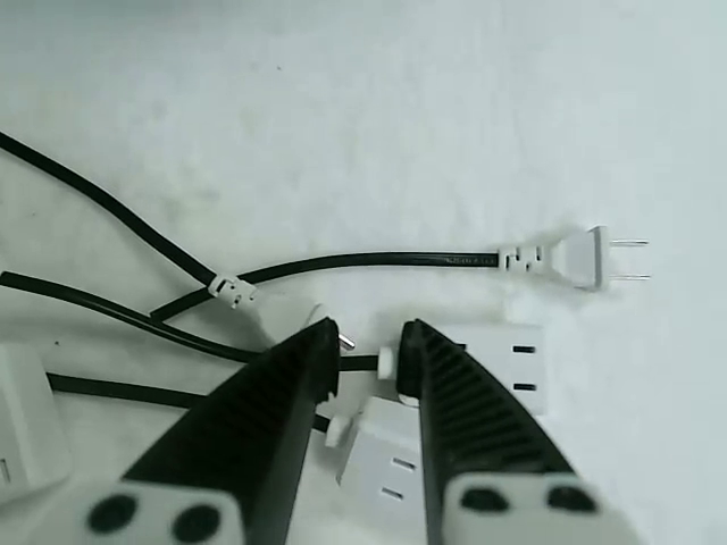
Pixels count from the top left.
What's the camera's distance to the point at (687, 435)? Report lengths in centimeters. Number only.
18.8
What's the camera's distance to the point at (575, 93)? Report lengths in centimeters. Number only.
21.2
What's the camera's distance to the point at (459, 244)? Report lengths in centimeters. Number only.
19.9
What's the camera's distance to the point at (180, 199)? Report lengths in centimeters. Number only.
20.1
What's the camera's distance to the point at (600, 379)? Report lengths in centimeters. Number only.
19.2
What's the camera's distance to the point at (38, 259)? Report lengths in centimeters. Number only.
19.6
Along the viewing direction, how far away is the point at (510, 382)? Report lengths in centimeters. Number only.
17.0
